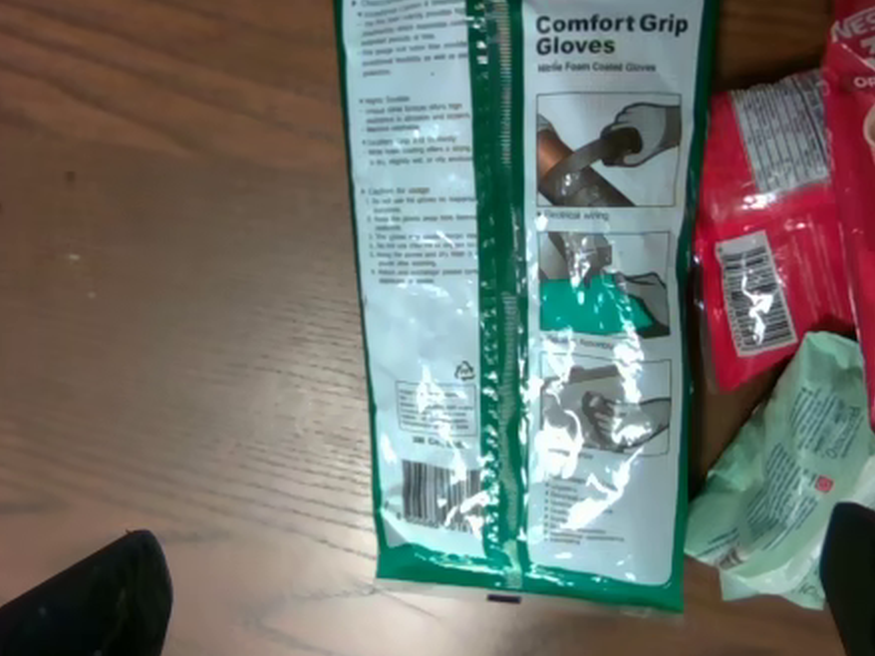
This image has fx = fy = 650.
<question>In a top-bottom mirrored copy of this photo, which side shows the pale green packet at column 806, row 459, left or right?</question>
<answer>Right</answer>
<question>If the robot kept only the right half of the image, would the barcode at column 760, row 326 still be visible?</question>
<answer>Yes</answer>
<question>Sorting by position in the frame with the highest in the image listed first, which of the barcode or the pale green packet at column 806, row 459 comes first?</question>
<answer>The barcode</answer>
